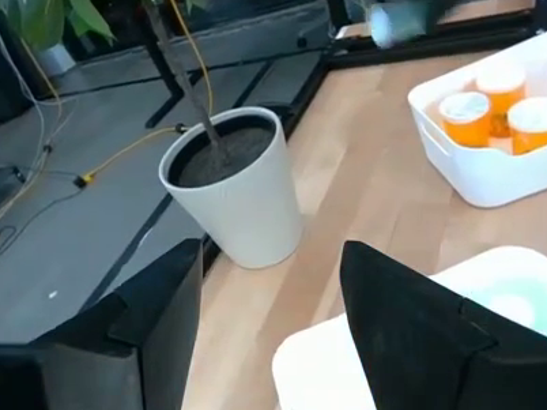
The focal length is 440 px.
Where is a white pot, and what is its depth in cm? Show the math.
Pixel: (244, 209)
Opposite edges: (180, 203), (292, 178)
Size in pixels = √((292 - 180)² + (203 - 178)²) = 115 px
True size ≈ 11.5 cm
Depth = focal length · true size / size in pixels = 440 · 11.5 / 115 = 44.0 cm
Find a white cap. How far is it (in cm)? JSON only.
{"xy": [539, 113], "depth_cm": 40.0}
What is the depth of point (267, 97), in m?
2.676
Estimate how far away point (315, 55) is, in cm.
286.9
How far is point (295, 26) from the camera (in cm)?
337.8
